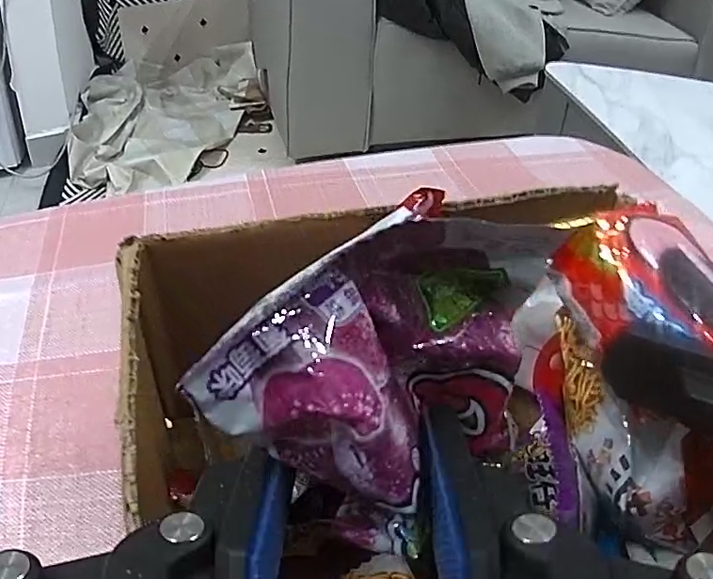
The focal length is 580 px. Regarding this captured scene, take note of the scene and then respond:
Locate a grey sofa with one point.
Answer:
[421, 89]

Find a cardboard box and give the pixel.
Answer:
(134, 374)

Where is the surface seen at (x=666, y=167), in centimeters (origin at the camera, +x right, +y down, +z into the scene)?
(54.2, -21.1, 89.2)

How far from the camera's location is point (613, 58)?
1.646 meters

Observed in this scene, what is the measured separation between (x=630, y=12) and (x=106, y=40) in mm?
2097

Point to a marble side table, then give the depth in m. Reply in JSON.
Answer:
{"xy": [674, 130], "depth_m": 1.033}

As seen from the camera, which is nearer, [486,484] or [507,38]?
[486,484]

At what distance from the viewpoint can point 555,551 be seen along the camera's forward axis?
7.4 cm

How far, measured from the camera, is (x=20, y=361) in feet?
1.183

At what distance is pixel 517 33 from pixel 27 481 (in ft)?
4.962

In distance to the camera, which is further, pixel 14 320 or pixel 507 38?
pixel 507 38

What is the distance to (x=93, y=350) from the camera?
14.78 inches

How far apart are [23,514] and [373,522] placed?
26.7cm

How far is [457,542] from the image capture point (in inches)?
3.20

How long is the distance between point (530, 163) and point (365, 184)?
0.201 m

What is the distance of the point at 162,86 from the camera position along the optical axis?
2100 millimetres

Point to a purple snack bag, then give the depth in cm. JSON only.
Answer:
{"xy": [318, 392], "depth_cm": 10.1}

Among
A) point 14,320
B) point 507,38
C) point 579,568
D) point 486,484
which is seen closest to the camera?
point 579,568

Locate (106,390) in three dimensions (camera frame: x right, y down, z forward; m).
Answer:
(-0.163, 0.067, 0.350)

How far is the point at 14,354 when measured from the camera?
1.196 feet

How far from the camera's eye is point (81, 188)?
153.9cm
